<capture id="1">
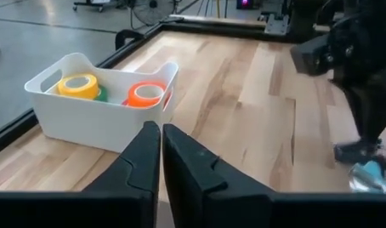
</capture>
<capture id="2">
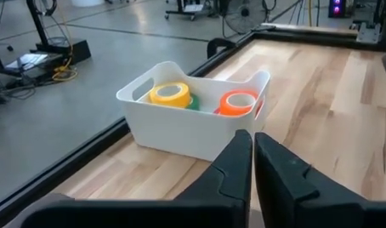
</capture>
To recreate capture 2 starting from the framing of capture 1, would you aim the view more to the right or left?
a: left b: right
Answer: a: left
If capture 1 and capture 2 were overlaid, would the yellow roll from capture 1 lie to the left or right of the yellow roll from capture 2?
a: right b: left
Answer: b: left
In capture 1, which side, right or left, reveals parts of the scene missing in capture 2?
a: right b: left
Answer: a: right
